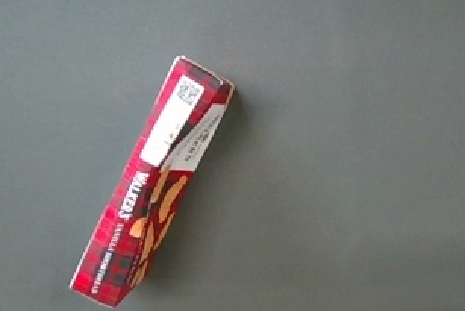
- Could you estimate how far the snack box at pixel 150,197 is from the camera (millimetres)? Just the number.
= 477
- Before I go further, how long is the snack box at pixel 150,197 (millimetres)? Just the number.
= 211
